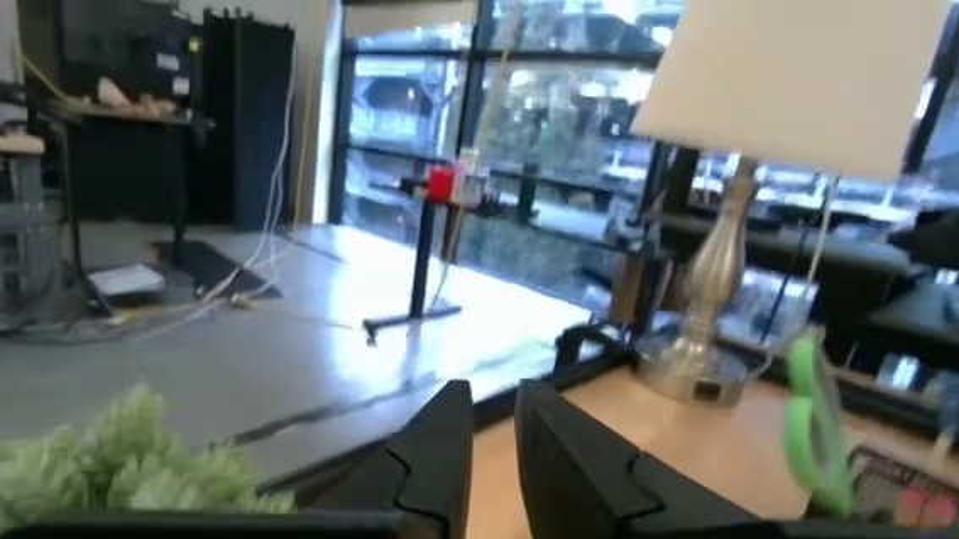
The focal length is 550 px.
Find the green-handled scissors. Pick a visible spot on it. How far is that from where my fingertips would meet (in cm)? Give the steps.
Where the fingertips would meet: pixel (488, 406), depth ≈ 11.0 cm
Green-handled scissors: pixel (814, 438), depth ≈ 25.6 cm
Ahead = object depth − fingertip depth = 25.6 − 11.0 = 14.6 cm
Right of the fingertips ≈ 16.7 cm
Down from the fingertips ≈ 4.1 cm
Total distance = √(ahead² + right² + down²) = √(14.6² + 16.7² + 4.1²) = 22.6 cm
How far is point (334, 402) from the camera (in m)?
2.288
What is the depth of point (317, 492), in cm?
37.4
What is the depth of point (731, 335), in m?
0.820
